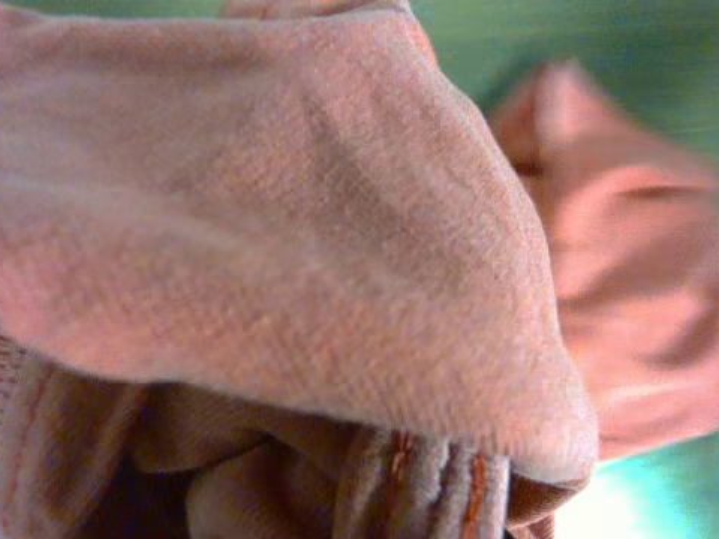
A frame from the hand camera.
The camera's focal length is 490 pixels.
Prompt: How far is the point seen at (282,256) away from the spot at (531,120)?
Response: Approx. 9.0 inches.

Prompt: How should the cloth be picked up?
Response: Pinch a raised fold gently and lift slowly so the fabric doesn't slip.

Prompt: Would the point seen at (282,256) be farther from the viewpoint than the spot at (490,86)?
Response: Nope.

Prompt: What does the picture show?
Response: A close-up of crumpled pinkish fabric with visible stitched seams, in front of a green surface.

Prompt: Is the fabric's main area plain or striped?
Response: Plain

